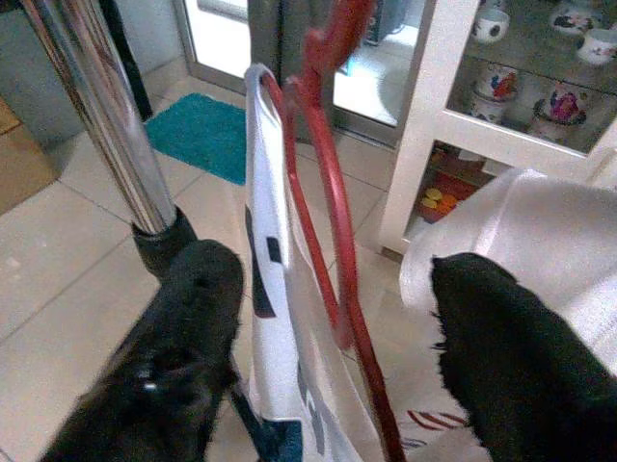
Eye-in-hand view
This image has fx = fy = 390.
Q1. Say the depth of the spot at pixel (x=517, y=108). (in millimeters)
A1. 653 mm.

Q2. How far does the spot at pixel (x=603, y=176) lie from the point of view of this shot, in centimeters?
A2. 62.1 cm.

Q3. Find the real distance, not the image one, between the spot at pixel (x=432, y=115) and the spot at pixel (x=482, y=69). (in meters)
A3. 0.104 m.

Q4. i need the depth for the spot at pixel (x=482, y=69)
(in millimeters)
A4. 639 mm.

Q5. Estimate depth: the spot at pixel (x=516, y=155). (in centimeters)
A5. 66.8 cm.

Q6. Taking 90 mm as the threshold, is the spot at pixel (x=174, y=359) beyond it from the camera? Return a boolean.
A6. False

